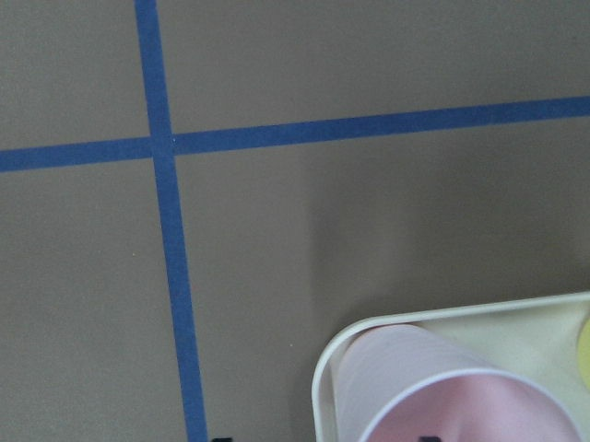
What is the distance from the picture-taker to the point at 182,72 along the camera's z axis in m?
0.199

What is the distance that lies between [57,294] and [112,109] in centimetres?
9.1

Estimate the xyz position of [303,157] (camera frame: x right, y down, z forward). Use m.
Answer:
(0.004, -0.031, 0.205)

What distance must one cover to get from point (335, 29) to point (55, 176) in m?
0.148

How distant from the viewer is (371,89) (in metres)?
0.205

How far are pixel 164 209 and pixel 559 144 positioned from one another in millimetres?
196

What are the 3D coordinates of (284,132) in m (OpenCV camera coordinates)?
(-0.005, -0.044, 0.204)

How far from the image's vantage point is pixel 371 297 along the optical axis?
211 mm

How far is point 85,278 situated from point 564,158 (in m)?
0.241

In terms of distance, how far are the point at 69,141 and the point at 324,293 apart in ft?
0.457

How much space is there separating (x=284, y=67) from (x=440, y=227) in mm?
108

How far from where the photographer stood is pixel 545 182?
0.213 m

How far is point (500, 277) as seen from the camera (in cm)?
21.4

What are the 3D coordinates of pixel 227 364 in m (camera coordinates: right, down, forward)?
(-0.033, 0.069, 0.209)

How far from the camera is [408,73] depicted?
0.206 metres

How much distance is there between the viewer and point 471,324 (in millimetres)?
212

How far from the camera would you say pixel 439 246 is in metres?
0.212

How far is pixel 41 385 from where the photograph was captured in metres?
0.205
